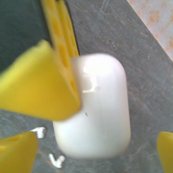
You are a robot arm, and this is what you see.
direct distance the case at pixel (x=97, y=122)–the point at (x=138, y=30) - 23 inches
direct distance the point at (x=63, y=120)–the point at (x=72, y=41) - 2 inches
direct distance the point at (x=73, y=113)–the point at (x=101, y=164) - 11 inches
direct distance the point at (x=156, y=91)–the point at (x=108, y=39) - 9 inches
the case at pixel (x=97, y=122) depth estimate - 3 inches
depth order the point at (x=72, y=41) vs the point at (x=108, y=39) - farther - The point at (x=108, y=39)
